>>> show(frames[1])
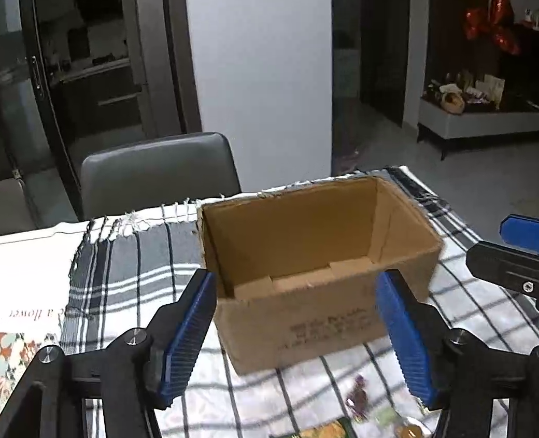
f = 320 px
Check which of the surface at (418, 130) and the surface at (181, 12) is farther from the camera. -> surface at (418, 130)
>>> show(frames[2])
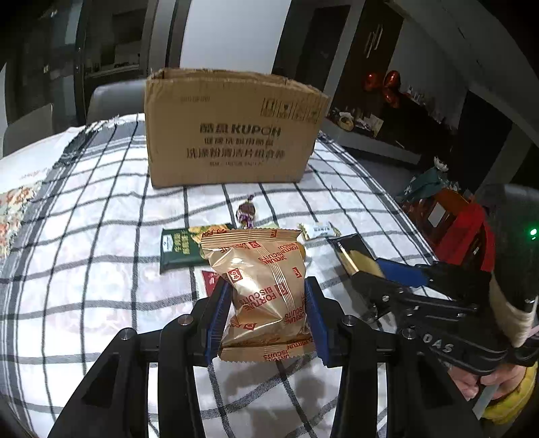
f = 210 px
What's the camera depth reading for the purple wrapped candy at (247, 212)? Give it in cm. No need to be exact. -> 24
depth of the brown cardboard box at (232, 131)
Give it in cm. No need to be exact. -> 23
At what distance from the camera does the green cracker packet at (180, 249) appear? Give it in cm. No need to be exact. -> 19
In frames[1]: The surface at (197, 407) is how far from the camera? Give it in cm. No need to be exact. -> 31
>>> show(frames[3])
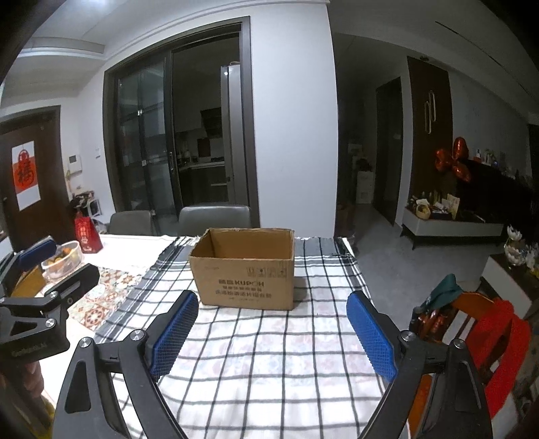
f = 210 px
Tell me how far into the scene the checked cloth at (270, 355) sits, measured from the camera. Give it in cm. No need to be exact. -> 36
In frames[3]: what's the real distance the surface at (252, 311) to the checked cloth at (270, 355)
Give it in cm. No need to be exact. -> 14
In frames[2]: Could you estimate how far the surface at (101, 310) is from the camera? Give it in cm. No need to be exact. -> 14
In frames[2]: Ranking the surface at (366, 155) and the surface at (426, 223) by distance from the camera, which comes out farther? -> surface at (366, 155)
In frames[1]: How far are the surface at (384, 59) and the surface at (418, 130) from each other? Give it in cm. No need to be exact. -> 86
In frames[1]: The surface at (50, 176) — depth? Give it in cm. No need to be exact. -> 142
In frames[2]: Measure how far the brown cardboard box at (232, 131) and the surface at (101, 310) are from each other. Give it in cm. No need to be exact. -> 24
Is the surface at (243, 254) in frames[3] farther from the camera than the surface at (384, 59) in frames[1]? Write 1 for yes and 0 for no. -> 0
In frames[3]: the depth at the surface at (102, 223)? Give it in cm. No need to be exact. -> 170
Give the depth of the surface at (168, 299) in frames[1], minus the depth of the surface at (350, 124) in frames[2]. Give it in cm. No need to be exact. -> -148
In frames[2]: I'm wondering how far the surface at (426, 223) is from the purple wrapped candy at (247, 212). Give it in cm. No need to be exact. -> 57
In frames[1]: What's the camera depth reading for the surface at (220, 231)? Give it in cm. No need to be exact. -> 39
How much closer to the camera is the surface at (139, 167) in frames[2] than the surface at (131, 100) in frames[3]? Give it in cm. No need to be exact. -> 106
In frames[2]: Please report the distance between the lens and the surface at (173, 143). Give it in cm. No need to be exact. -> 22
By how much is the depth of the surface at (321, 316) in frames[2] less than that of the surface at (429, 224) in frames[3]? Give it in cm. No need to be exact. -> 174
